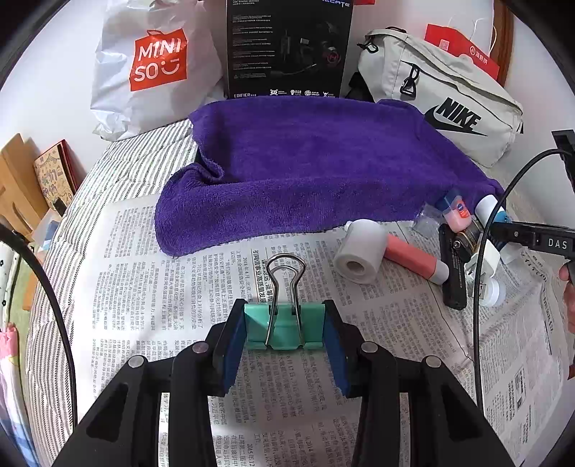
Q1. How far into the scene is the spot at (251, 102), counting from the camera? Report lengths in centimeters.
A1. About 24.7 cm

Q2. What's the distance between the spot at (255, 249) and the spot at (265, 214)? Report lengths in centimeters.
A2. About 2.5 cm

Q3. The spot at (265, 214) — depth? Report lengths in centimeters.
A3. About 14.6 cm

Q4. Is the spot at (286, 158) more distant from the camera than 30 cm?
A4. No

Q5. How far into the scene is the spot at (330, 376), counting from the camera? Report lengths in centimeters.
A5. About 10.1 cm

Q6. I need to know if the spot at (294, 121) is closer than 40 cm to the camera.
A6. Yes

